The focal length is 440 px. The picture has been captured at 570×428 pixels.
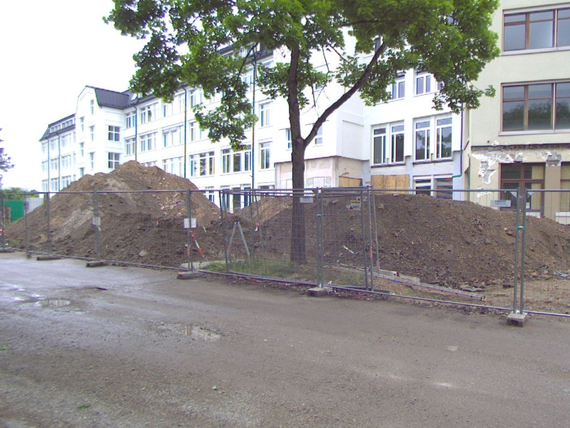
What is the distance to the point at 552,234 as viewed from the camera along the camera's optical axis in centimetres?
1430

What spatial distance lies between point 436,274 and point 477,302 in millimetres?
3801

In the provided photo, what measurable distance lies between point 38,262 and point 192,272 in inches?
179

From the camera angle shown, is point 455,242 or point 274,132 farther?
point 274,132

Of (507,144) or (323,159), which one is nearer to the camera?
(507,144)

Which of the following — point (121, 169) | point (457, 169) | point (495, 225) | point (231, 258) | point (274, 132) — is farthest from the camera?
point (274, 132)

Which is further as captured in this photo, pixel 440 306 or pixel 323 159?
pixel 323 159

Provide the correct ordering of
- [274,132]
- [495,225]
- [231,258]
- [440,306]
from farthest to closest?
[274,132] → [495,225] → [231,258] → [440,306]

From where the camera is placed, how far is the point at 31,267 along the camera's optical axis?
11.1 meters

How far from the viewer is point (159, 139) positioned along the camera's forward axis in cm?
6012

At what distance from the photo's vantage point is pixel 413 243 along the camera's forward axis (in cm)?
1221

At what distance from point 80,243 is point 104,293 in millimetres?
8556

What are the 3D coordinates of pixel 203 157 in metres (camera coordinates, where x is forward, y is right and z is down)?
(52.72, -9.62, -6.40)

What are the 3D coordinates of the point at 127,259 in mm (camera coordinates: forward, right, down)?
(12909, -4552, 1268)

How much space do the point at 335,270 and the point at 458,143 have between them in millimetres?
23644

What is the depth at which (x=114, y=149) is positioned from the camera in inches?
2678

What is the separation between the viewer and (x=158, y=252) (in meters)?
13.0

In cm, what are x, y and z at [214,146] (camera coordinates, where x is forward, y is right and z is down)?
(5090, -794, -738)

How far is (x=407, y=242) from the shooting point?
12.2m

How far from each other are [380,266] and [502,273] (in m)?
3.48

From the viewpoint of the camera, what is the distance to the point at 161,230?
13845 millimetres

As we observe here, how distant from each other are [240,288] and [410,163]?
88.7 feet

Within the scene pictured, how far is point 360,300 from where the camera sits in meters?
7.77
